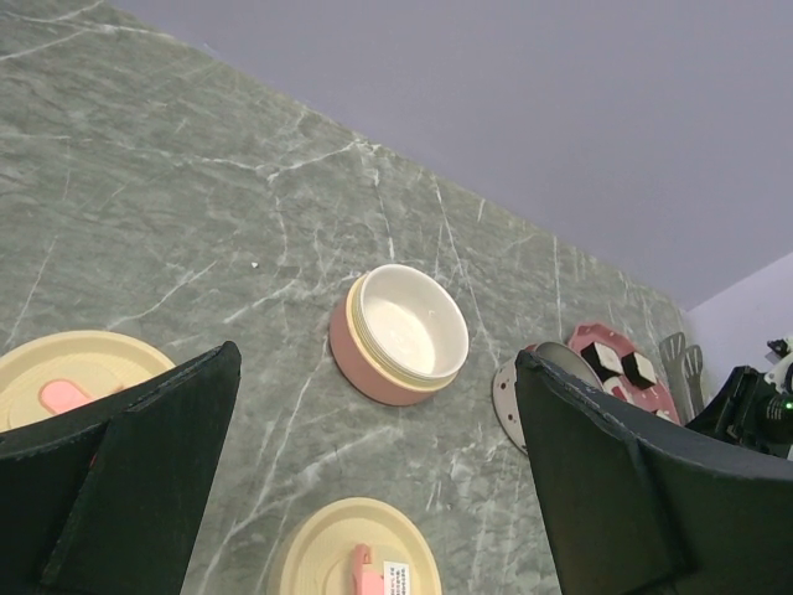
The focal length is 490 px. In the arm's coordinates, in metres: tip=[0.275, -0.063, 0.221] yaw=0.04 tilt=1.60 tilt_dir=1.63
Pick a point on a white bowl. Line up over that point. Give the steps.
White bowl: pixel (414, 327)
Spot straight below the gripper: (190, 529)
Offset right in the picture ≈ 0.147 m
Offset up in the picture ≈ 0.199 m
Picture right, in the arm's axes = (cos(yaw), sin(yaw)) = (cos(0.04), sin(0.04)) = (0.999, 0.040)
Picture up, in the arm's axes = (-sin(yaw), cos(yaw)) = (-0.040, 0.999)
Move = offset right * picture right + offset up * picture up = 0.147 * (0.999, 0.040) + 0.199 * (-0.040, 0.999) = (0.139, 0.205) m
Target = tip + move = (0.275, -0.063) + (0.139, 0.205) = (0.414, 0.142) m
Length of the move = sqrt(0.139^2 + 0.205^2) = 0.248 m
Lined up before moving (within 0.02 m)? 0.248 >= 0.02, so no
